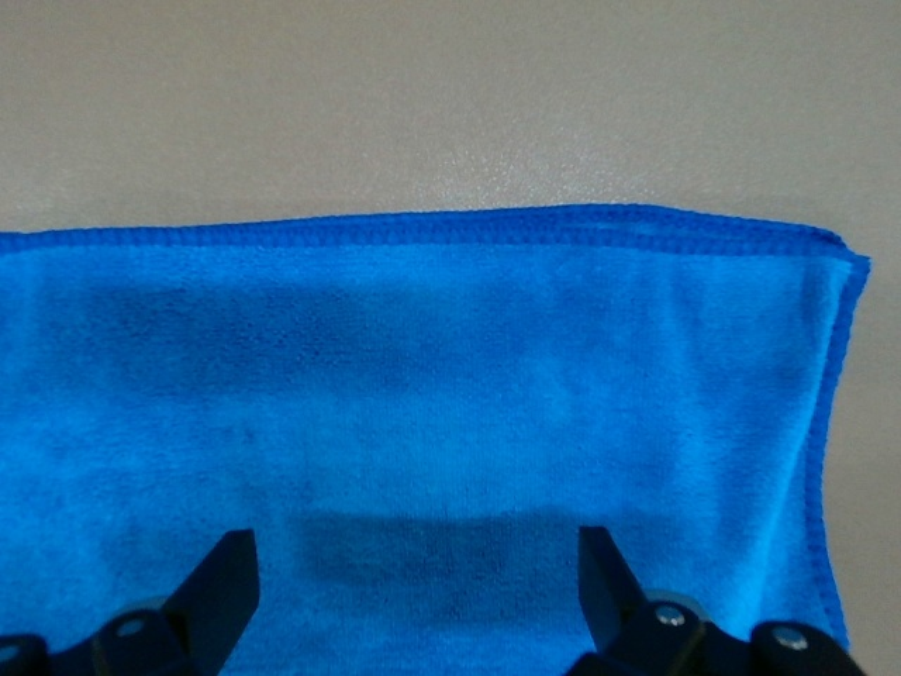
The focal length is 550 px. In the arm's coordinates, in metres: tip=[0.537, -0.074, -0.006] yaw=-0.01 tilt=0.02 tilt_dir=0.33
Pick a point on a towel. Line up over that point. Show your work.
Towel: pixel (411, 397)
Going straight down, the gripper lands at: (418, 538)
Offset right in the picture ~ 0.000 m
Offset up in the picture ~ 0.045 m
Picture right, in the arm's axes = (cos(yaw), sin(yaw)) = (cos(-0.01), sin(-0.01)) = (1.000, -0.010)
Picture up, in the arm's axes = (-sin(yaw), cos(yaw)) = (0.010, 1.000)
Move = offset right * picture right + offset up * picture up = 0.000 * (1.000, -0.010) + 0.045 * (0.010, 1.000) = (0.000, 0.045) m
Target = tip + move = (0.537, -0.074) + (0.000, 0.045) = (0.537, -0.029) m
Length of the move = sqrt(0.000**2 + 0.045**2) = 0.045 m
Lined up before moving (within 0.02 m)? 0.045 >= 0.02, so no
